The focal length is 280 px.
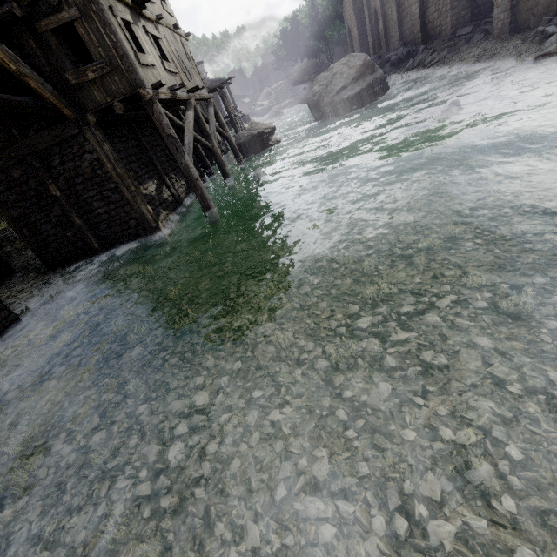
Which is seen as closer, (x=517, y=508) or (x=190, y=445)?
(x=517, y=508)

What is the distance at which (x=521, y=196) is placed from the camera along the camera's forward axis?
5.67m

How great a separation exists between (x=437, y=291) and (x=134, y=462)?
4.94 m

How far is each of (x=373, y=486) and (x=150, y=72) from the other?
40.8 ft

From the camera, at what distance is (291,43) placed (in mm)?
69438

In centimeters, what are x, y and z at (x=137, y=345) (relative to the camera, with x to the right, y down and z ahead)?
(-292, 140, 578)

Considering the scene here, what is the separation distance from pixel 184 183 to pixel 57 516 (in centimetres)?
1343

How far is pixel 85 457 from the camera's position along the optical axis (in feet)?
13.1

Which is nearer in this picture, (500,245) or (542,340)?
(542,340)

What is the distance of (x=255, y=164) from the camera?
1842 cm

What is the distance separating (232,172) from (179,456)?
56.6 feet

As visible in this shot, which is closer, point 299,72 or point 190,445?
point 190,445

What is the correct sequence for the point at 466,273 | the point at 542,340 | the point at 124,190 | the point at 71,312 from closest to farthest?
1. the point at 542,340
2. the point at 466,273
3. the point at 71,312
4. the point at 124,190

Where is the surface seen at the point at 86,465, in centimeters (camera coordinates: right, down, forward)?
(-267, 260, 388)

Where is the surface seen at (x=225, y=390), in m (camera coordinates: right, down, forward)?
(-0.79, 1.67, 4.17)

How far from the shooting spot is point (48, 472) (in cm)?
392

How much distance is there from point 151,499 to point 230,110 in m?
28.8

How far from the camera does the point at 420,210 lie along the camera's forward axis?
6.63 meters

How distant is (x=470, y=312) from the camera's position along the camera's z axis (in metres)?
3.88

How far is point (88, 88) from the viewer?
8.64 metres

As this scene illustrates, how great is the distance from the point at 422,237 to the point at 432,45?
24833 mm

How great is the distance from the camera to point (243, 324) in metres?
5.36

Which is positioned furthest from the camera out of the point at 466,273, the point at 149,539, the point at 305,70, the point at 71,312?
the point at 305,70
